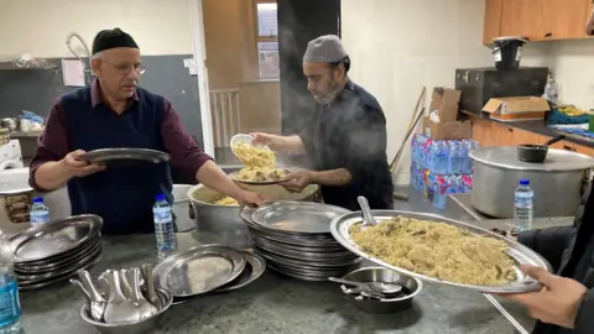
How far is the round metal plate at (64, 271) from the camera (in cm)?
136.5
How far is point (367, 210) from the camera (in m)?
1.37
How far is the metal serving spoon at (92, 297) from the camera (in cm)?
120.3
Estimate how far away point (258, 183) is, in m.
2.03
